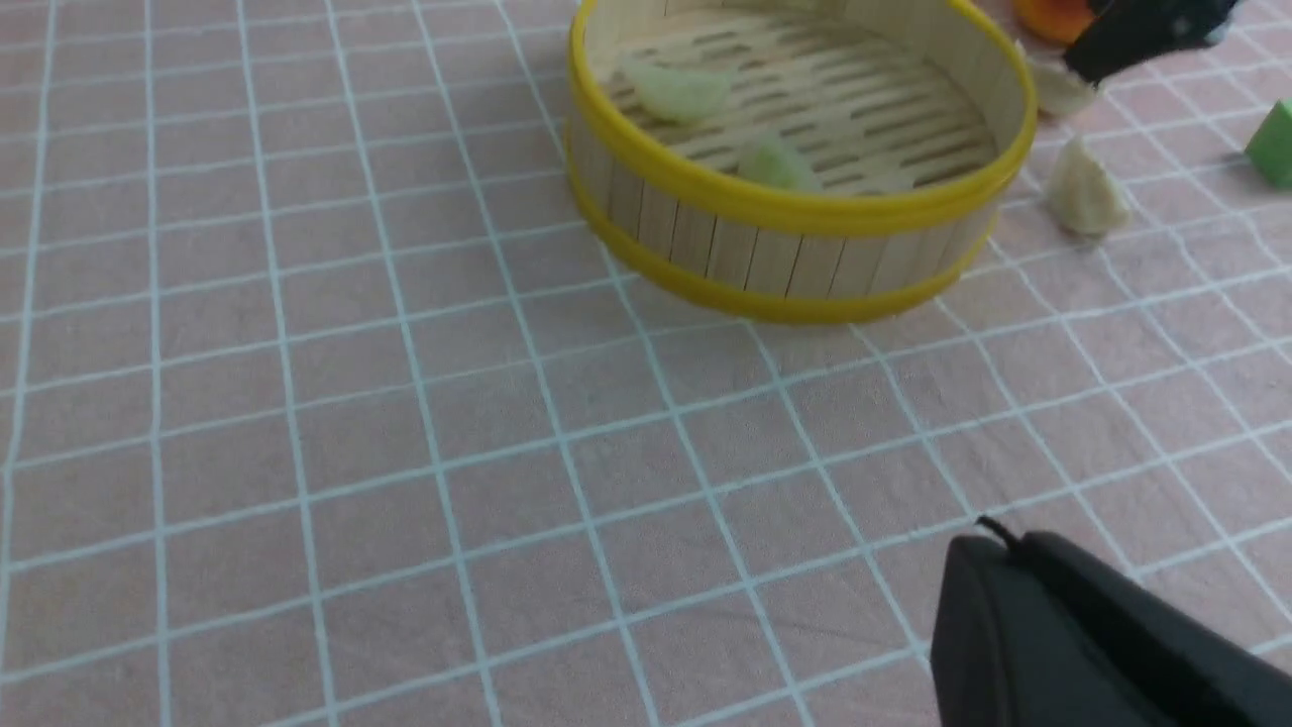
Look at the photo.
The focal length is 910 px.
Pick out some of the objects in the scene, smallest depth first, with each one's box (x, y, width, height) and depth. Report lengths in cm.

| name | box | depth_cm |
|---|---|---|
| pale green object | [737, 134, 87, 59] | 39.3 |
| pale green object | [621, 58, 113, 67] | 42.9 |
| yellow round basket | [566, 0, 471, 323] | 46.1 |

